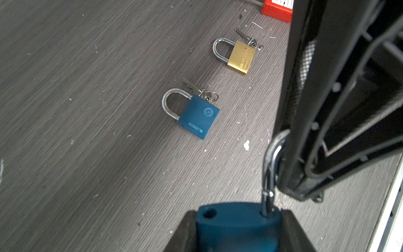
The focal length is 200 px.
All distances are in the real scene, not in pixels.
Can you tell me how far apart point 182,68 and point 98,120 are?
0.344 ft

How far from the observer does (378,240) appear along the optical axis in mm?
226

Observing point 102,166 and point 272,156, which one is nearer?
point 272,156

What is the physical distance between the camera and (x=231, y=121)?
0.789 feet

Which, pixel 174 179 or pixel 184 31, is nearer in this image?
pixel 174 179

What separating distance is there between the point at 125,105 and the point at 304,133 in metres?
0.21

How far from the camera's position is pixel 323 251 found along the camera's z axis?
0.737ft

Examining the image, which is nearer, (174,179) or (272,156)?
(272,156)

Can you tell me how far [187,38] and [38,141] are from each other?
187 millimetres

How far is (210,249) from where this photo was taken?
8.7cm

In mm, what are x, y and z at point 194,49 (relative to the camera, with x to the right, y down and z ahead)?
(-6, -91, 251)

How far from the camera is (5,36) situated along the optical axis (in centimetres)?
24.7

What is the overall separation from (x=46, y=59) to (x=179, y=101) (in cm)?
14.6

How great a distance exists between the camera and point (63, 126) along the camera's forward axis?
0.776 feet

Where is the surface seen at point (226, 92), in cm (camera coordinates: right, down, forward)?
(3.3, -3.9, 24.5)

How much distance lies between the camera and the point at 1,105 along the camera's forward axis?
0.24 meters

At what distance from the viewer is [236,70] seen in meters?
0.25

